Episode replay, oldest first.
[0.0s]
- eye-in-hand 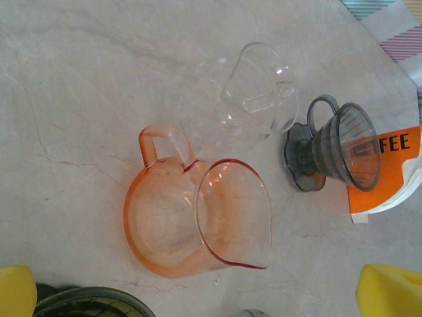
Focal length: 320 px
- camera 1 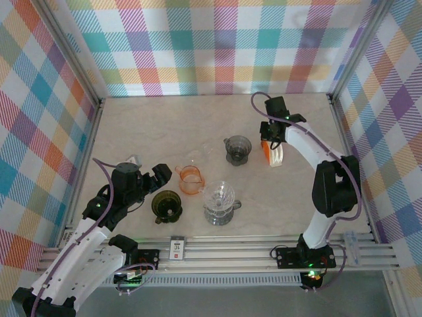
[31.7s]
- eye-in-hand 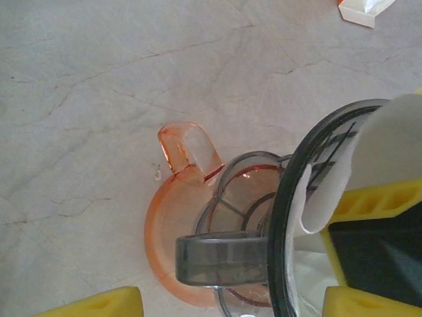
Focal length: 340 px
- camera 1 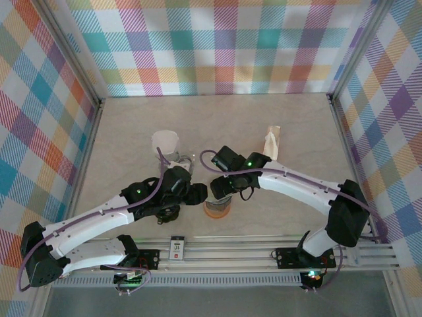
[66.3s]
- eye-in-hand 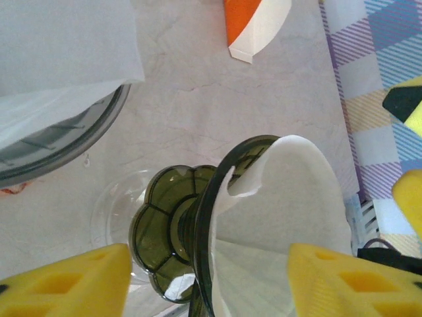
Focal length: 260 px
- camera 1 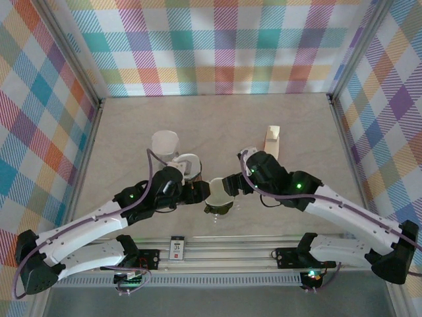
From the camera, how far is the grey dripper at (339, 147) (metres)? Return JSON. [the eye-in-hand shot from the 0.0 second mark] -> {"answer_m": 0.358}
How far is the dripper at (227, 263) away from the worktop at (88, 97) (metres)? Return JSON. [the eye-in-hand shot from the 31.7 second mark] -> {"answer_m": 0.174}
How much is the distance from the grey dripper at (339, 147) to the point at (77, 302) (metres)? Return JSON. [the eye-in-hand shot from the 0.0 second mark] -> {"answer_m": 0.300}
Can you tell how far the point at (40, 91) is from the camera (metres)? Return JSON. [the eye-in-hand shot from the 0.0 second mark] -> {"answer_m": 0.237}
